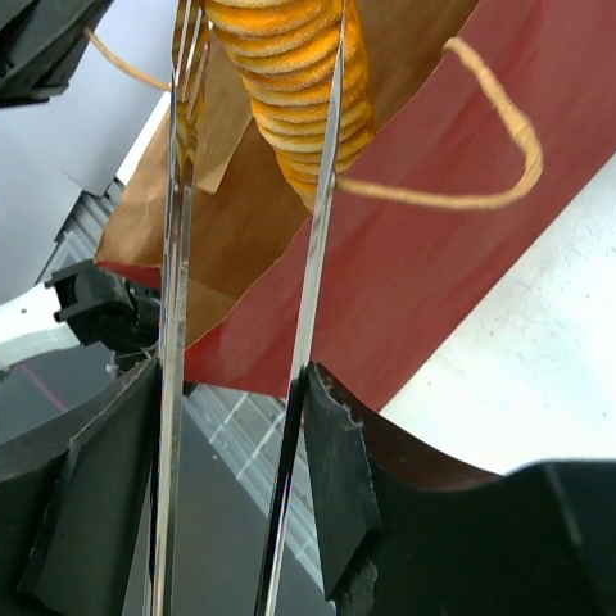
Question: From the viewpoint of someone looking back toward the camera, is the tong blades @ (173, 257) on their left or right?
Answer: Right.

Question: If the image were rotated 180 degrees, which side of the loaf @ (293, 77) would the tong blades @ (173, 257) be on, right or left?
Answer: Right.

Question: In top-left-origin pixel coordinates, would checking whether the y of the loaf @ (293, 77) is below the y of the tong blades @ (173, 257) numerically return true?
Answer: Yes.

